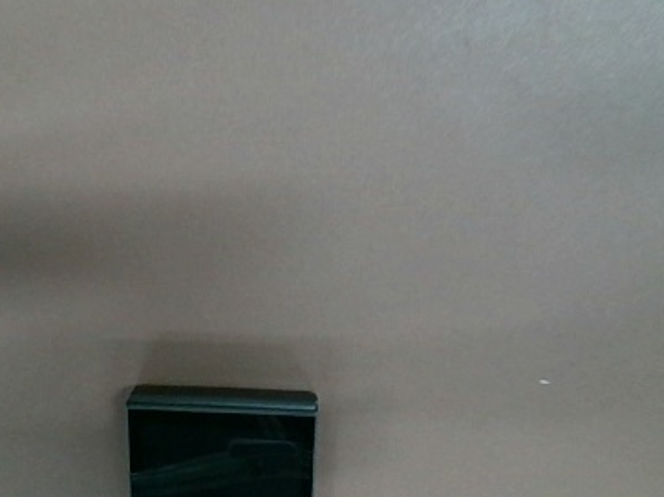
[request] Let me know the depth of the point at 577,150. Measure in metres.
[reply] The camera is 0.259 m from the point at 577,150.
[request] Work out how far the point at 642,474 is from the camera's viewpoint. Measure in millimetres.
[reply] That's 283 mm.
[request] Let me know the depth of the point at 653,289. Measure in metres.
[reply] Close to 0.269 m.
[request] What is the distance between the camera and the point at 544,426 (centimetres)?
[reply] It's about 27.8 cm away.
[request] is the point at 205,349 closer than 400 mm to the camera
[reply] yes
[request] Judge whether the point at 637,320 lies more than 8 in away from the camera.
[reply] yes
